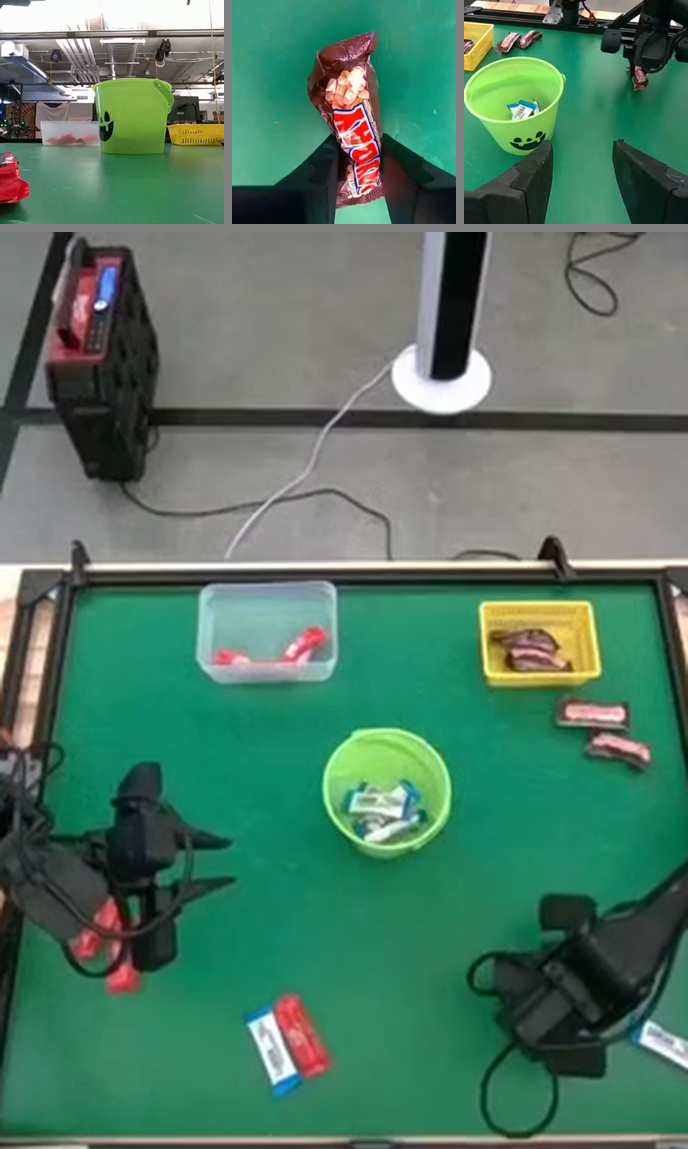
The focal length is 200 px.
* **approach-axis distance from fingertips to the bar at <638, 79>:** 35 cm
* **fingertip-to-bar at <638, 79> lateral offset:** right: 15 cm
